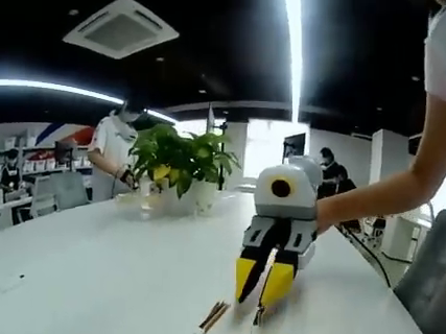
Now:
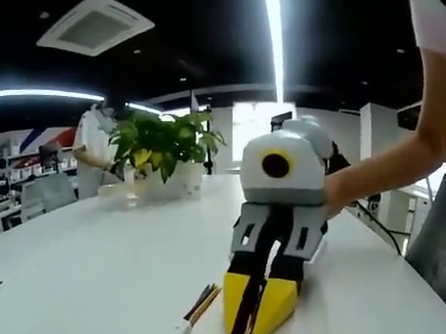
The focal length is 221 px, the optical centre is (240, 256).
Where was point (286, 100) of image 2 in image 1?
[301, 121]
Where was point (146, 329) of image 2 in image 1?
[166, 332]
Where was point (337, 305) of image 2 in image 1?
[325, 326]
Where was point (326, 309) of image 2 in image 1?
[315, 329]
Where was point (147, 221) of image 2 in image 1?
[162, 235]
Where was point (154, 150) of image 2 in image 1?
[172, 167]
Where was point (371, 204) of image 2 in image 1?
[375, 230]
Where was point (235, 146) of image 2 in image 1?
[247, 162]
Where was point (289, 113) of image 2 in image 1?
[303, 134]
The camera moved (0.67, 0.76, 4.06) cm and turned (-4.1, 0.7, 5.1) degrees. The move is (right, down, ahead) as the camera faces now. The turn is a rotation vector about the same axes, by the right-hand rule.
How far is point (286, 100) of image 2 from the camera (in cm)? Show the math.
Match in image 1: (301, 121)
Lens distortion: too large to triangulate
Depth by eye ≈ 456.1 cm
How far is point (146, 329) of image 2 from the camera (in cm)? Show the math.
Match in image 1: (166, 332)
Lens distortion: too large to triangulate
Depth by eye ≈ 15.3 cm
